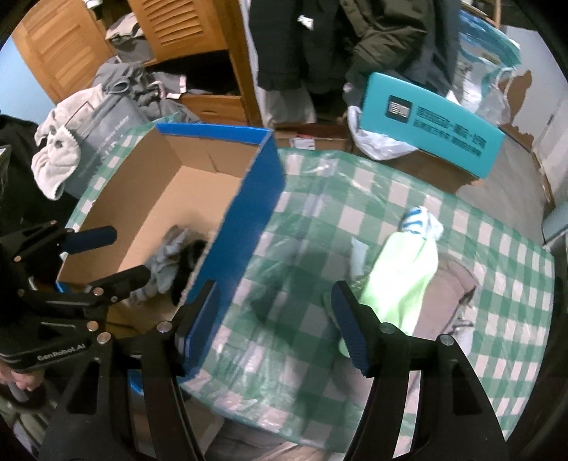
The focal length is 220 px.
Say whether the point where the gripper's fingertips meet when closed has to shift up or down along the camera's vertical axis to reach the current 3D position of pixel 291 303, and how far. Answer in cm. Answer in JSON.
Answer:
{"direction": "down", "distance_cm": 5.0}

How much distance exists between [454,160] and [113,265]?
711mm

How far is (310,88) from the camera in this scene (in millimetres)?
462

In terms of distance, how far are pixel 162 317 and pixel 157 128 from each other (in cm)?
30.0

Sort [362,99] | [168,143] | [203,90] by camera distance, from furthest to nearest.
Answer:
[203,90]
[362,99]
[168,143]

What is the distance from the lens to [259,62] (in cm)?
43.8

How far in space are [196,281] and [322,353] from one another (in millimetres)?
167

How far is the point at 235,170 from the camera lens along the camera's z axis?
332 mm

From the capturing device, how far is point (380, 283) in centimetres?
23.5

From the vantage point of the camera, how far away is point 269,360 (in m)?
0.220

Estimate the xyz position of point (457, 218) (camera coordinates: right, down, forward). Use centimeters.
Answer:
(28.3, -1.6, 25.3)

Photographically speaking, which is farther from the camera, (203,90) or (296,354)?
(203,90)

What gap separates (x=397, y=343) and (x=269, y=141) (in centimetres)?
21.8

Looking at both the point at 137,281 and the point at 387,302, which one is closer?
the point at 137,281

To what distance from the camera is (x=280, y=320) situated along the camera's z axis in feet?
0.777

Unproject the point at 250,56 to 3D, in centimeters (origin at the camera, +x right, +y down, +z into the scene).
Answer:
(-7.3, -51.4, 49.7)

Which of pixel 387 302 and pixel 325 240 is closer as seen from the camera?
pixel 387 302

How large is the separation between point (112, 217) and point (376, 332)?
1.199ft

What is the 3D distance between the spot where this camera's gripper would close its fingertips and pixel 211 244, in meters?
0.075

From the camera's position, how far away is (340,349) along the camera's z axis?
21.0 centimetres

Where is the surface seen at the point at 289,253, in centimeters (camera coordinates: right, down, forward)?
(1.7, 2.9, 26.9)

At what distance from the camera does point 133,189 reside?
30.2 centimetres

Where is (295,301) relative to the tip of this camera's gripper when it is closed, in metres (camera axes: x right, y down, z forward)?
(0.022, 0.048, 0.115)

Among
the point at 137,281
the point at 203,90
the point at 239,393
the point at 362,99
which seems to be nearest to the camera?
the point at 137,281

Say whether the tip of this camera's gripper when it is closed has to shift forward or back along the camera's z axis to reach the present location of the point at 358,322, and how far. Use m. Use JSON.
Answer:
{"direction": "back", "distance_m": 0.052}

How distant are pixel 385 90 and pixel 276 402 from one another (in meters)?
0.540

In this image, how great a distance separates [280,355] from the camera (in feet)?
0.728
